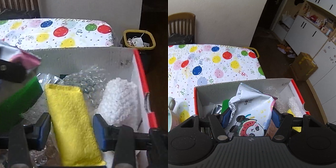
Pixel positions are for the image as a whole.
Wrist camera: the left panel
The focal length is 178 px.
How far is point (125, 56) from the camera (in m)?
0.271
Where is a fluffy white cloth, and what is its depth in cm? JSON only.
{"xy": [120, 102], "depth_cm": 19.3}
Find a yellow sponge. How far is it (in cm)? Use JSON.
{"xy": [74, 123], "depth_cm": 12.9}
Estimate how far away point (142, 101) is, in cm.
20.9
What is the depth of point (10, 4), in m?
1.224
